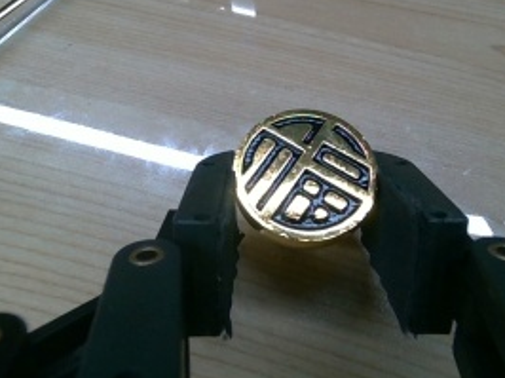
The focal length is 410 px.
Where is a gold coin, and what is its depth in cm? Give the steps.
Position in the image: (302, 164)
Opposite edges: (236, 177), (374, 177)
Size in the image = 374 - 236 = 138 px
True size ≈ 2.9 cm
Distance from the camera = focal length * true size / size in the image = 410 * 2.9 / 138 = 8.6 cm
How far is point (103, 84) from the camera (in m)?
0.139
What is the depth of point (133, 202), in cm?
12.1
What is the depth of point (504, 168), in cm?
12.7
